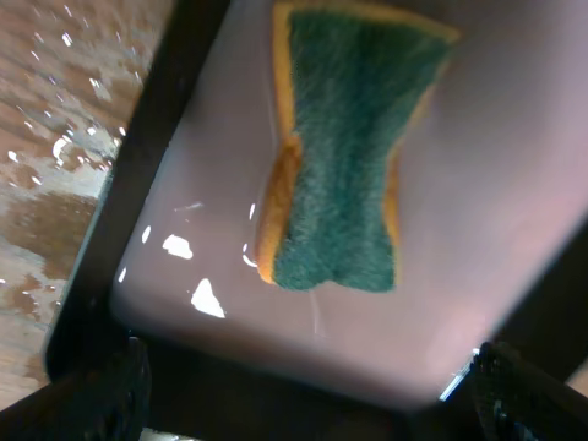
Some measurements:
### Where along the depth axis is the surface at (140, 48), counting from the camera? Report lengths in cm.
13.0 centimeters

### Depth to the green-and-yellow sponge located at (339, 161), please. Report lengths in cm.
13.1 centimeters

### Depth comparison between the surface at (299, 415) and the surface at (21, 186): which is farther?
the surface at (299, 415)

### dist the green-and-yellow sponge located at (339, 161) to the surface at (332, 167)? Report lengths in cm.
0.3 centimeters

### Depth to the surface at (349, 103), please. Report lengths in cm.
12.3 centimeters

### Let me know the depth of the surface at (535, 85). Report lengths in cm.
14.4 centimeters

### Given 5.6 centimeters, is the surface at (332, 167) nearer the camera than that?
no

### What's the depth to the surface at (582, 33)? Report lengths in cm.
13.8 centimeters

